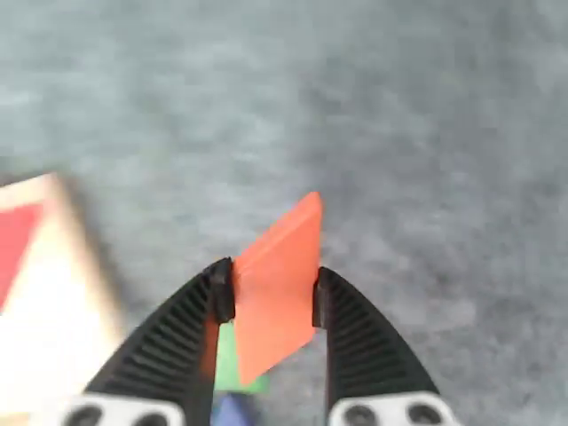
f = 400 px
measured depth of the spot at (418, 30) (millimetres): 161
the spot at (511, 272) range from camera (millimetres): 181
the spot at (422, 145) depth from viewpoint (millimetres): 171
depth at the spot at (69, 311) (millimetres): 197
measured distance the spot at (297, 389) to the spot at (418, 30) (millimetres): 172
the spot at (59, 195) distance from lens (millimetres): 177
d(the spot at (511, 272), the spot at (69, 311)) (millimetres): 208
